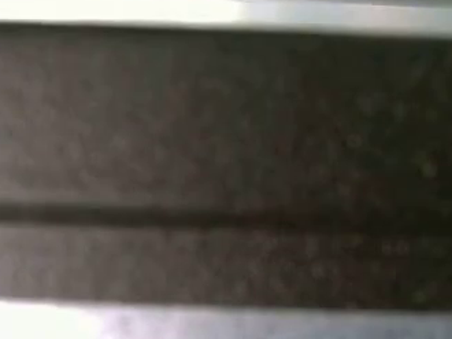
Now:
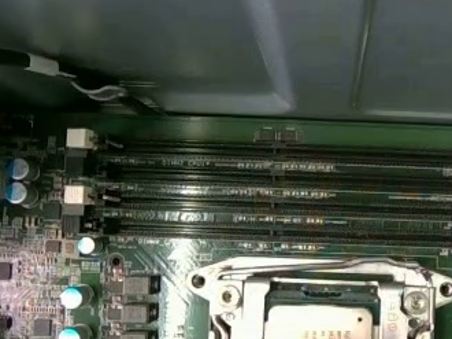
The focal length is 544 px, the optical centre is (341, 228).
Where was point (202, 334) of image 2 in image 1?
out of view
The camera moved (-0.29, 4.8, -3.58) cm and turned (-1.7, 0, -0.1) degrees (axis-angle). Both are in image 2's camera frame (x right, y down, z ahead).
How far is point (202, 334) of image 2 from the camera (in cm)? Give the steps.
In image 1: out of view, so can't triangulate
Depth by eye ~ 20.4 cm
